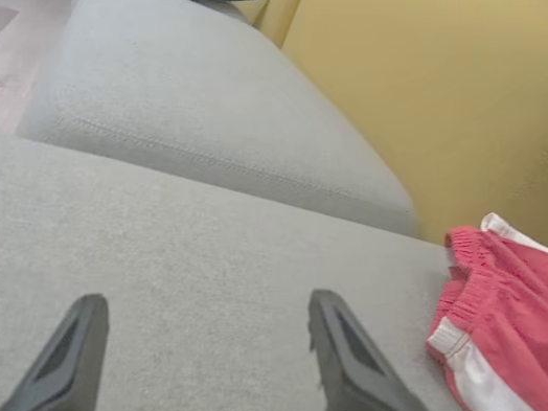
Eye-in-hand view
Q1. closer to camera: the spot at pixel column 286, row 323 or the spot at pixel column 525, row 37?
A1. spot at pixel column 286, row 323

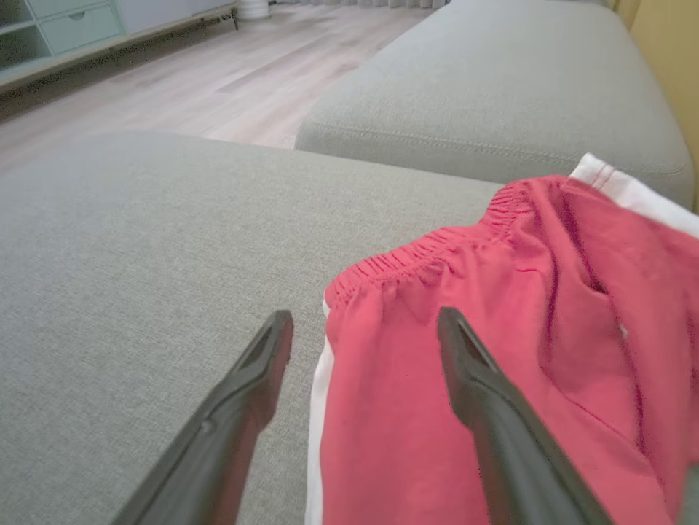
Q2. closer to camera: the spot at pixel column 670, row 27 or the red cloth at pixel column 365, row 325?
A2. red cloth at pixel column 365, row 325

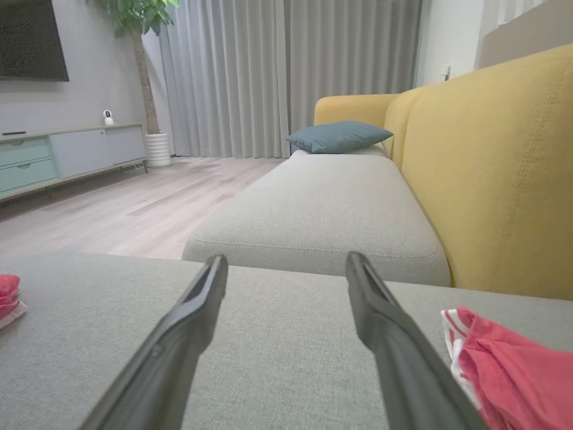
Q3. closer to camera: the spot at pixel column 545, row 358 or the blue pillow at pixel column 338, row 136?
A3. spot at pixel column 545, row 358

